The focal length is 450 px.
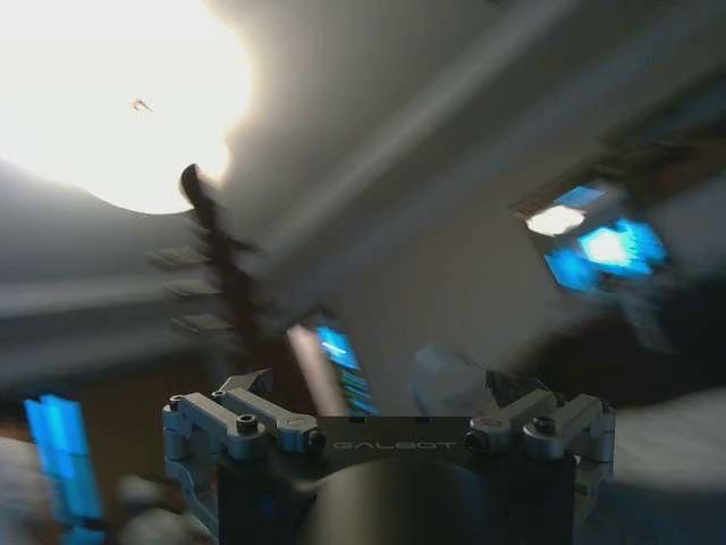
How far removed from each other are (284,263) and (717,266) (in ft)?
10.954

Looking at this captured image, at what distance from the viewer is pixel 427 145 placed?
3.264 m

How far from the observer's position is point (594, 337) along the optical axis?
9.486 ft

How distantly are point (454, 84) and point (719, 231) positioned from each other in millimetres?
1945

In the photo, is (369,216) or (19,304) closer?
(19,304)

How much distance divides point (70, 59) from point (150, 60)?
277 millimetres

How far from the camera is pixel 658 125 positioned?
9.745ft

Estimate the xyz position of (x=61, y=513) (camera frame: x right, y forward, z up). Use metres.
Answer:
(-2.677, 3.979, -2.155)

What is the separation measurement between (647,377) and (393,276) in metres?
2.362

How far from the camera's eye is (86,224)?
8.750 ft

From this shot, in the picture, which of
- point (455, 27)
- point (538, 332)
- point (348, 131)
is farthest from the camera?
point (538, 332)

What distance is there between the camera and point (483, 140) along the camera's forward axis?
11.796 feet

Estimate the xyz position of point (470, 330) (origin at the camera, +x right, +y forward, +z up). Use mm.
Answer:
(1015, 3995, -496)

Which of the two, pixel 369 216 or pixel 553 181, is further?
pixel 369 216

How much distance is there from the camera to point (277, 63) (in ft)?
6.929

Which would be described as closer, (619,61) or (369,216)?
(619,61)

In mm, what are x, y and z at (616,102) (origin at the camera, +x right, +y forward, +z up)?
(1842, 3120, 1233)

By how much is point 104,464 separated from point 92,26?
13.909 ft

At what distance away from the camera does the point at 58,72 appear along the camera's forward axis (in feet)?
5.531

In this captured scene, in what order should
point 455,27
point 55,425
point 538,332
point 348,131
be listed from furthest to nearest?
point 55,425 > point 538,332 > point 348,131 > point 455,27

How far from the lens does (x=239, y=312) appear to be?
3.389 ft

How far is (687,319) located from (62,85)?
3359 millimetres

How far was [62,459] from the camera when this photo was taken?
4186 mm
